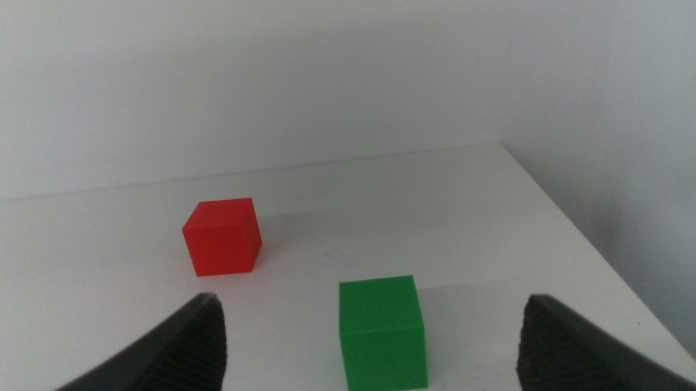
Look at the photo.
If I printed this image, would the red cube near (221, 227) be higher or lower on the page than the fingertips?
In the image, the red cube near (221, 227) appears higher than the fingertips.
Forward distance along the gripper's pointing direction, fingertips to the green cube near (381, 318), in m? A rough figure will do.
Looks like 0.14 m.
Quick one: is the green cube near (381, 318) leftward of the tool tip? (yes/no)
no
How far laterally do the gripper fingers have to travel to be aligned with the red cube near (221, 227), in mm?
113 mm to the left, roughly.
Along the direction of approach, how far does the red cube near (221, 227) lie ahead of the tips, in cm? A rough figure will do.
Around 28 cm forward.
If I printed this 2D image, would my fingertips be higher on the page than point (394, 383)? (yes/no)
Yes.
